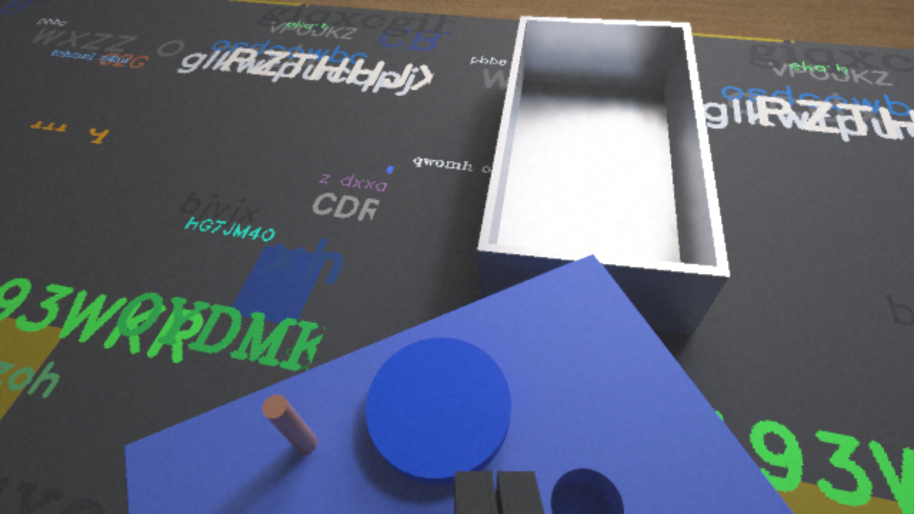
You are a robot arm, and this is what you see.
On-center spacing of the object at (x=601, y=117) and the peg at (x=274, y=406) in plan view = 8.4 inches
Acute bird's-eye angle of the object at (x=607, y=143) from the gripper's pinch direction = 80°
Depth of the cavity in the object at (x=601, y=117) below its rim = 1.8 inches
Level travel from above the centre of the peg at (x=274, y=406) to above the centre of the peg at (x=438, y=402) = 1.6 inches
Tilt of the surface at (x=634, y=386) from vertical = 90°
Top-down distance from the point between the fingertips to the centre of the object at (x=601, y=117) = 8.5 inches
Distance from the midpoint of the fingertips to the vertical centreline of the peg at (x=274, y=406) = 2.4 inches
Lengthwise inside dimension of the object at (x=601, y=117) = 7.2 inches
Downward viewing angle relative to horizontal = 53°
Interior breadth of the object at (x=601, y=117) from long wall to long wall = 3.8 inches
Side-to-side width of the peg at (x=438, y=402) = 1.7 inches
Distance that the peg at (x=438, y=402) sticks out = 0.3 inches
